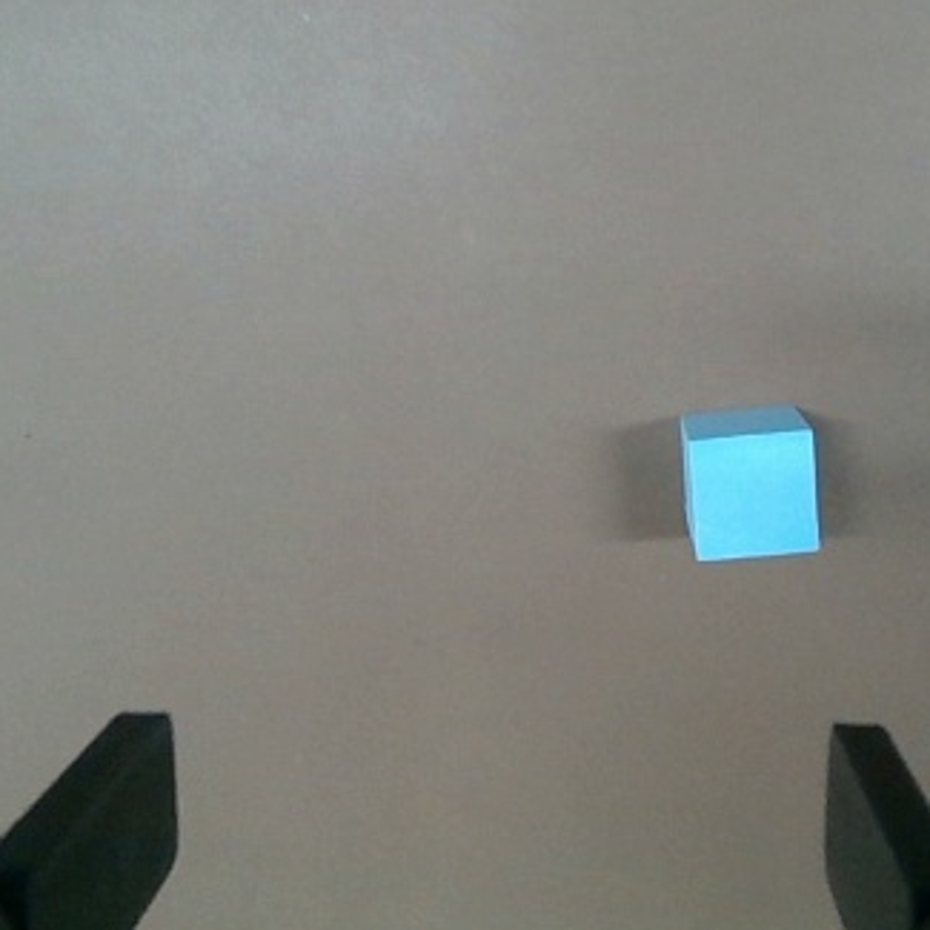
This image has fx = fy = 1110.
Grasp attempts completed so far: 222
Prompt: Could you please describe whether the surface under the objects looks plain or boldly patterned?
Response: The surface looks plain, with no bold pattern.

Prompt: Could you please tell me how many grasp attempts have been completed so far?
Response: 222 grasp attempts

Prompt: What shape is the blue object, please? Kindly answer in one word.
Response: Cube

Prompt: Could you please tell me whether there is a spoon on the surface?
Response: No, there is no spoon on the surface.

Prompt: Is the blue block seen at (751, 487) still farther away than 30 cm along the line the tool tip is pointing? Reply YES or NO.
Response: YES

